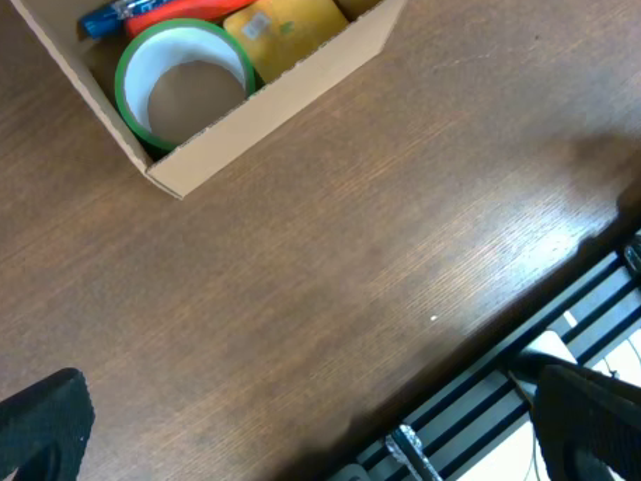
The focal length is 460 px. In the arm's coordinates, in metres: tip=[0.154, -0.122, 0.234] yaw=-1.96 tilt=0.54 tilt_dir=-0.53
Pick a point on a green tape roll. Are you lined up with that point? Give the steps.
Green tape roll: pixel (184, 39)
Spot straight below the gripper: (289, 298)
Offset right in the image ≈ -0.075 m
Offset up in the image ≈ 0.179 m
Image right, in the arm's axes = (cos(yaw), sin(yaw)) = (cos(-1.96), sin(-1.96)) = (-0.379, -0.925)
Image up, in the arm's axes = (-sin(yaw), cos(yaw)) = (0.925, -0.379)
Move = offset right × image right + offset up × image up = -0.075 × (-0.379, -0.925) + 0.179 × (0.925, -0.379) = (0.194, 0.002) m
New position = tip + move = (0.154, -0.122) + (0.194, 0.002) = (0.348, -0.120) m
Length of the move = √(0.194² + 0.002²) = 0.194 m
Lined up (within 0.02 m)? 0.194 ≥ 0.02, so no
